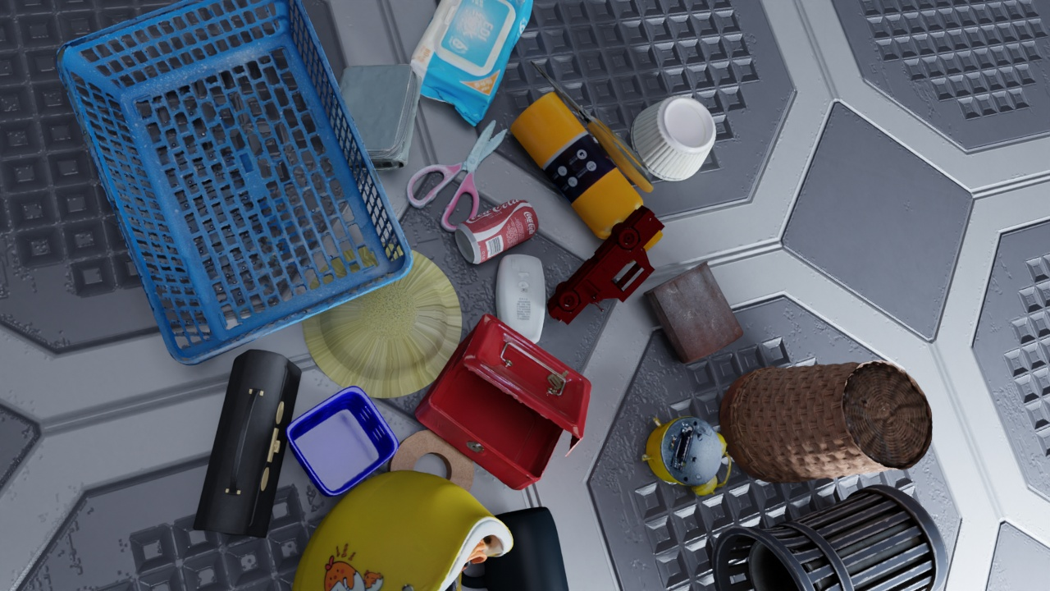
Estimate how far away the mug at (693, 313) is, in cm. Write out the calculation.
Edges: (674, 276), (714, 353)
Physical size across the line of sight ≈ 11.1 cm
Size in pixels = √((714 - 674)² + (353 - 276)²) = 87 px
Focal length ≈ 750 px
Distance from the camera = focal length × physical size / size in pixels = 750 × 11.1 / 87 = 95.7 cm
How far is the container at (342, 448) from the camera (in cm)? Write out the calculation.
Edges: (303, 468), (382, 415)
Physical size across the line of sight ≈ 9.8 cm
Size in pixels = √((382 - 303)² + (468 - 415)²) = 95 px
Distance from the camera = focal length × physical size / size in pixels = 750 × 9.8 / 95 = 77.4 cm
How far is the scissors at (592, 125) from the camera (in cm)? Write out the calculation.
Edges: (535, 63), (644, 191)
Physical size across the line of sight ≈ 21.9 cm
Size in pixels = √((644 - 535)² + (191 - 63)²) = 168 px
Distance from the camera = focal length × physical size / size in pixels = 750 × 21.9 / 168 = 97.8 cm
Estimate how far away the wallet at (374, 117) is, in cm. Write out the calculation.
Edges: (379, 65), (379, 170)
Physical size across the line of sight ≈ 12.5 cm
Size in pixels = 170 - 65 = 105 px
Distance from the camera = focal length × physical size / size in pixels = 750 × 12.5 / 105 = 89.3 cm
